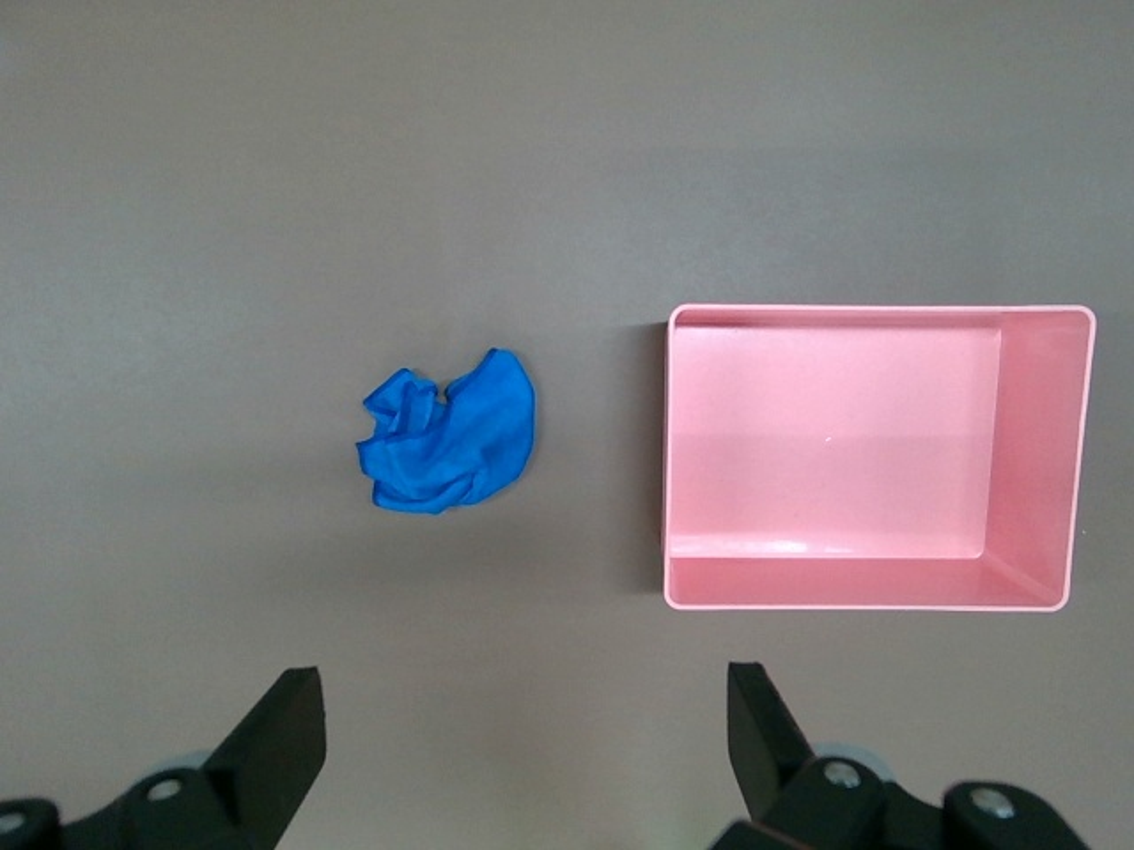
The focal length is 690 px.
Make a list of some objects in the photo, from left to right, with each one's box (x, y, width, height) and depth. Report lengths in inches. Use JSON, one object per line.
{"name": "blue cloth", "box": [358, 349, 177, 165], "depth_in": 23.8}
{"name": "pink plastic bin", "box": [664, 305, 431, 306], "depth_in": 24.6}

